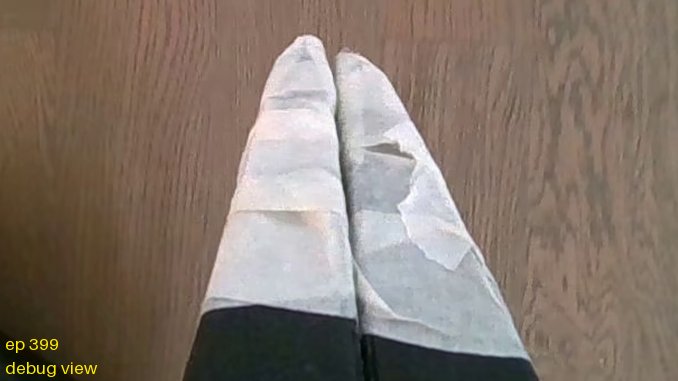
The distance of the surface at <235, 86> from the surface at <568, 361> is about 34.7 cm.
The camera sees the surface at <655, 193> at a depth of 60.4 cm.
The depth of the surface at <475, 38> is 56.5 cm.
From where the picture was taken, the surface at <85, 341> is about 57.4 cm away.
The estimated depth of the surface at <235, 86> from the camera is 55.2 cm.
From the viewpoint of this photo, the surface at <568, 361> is 62.1 cm away.
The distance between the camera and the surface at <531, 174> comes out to 58.8 cm.
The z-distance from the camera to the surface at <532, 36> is 57.0 cm.
